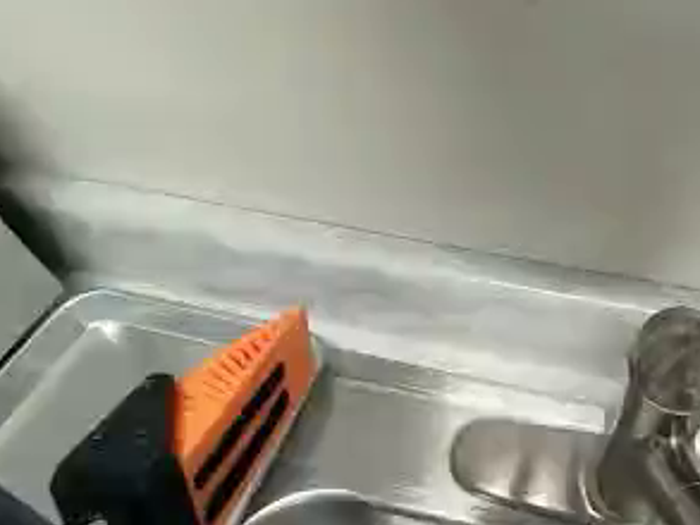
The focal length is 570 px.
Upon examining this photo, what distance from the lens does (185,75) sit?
0.413 m

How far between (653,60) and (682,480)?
206mm

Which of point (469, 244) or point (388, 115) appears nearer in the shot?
point (388, 115)

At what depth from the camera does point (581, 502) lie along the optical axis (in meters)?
0.388

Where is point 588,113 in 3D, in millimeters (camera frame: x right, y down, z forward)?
(130, -83, 295)

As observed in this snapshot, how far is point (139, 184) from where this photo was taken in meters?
0.542

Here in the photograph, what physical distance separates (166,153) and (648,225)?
365 millimetres

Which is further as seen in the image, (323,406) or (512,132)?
(323,406)

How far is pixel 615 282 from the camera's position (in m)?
0.387

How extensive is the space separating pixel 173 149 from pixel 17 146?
16.1 cm

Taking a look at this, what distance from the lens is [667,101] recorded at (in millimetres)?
266

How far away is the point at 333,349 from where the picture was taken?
518mm

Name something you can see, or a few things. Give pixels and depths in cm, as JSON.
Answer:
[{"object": "faucet", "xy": [679, 416], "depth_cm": 26.2}]

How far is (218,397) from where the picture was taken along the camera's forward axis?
15.3cm

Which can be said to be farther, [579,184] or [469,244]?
[469,244]

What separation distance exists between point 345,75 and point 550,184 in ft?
0.475

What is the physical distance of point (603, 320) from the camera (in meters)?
0.395

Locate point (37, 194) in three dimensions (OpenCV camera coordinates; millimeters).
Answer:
(-251, -62, 575)
